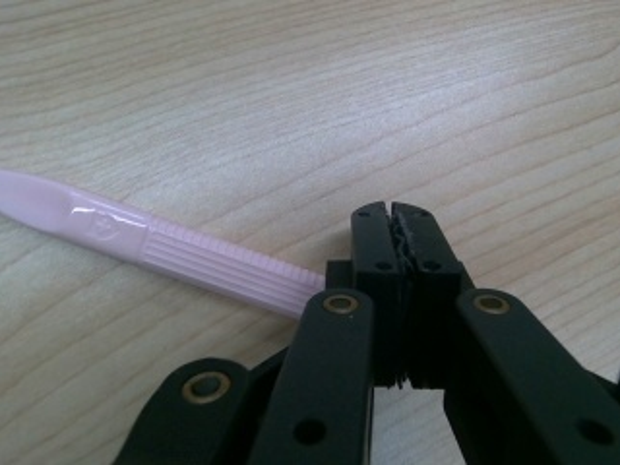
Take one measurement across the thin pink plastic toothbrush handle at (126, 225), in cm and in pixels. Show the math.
Real size ≈ 1.3 cm
Edge pixels: (116, 257), (133, 207)
Size in pixels = √((133 - 116)² + (257 - 207)²) = 53 px
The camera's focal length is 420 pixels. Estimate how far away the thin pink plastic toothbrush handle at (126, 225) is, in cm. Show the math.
Depth = focal length × real size / size in pixels = 420 × 1.3 / 53 = 10.3 cm
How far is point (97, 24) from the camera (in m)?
0.104
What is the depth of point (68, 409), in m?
0.096
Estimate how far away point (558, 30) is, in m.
0.134
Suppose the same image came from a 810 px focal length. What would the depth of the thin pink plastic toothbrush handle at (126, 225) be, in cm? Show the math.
Depth = focal length × real size / size in pixels = 810 × 1.3 / 53 = 19.9 cm
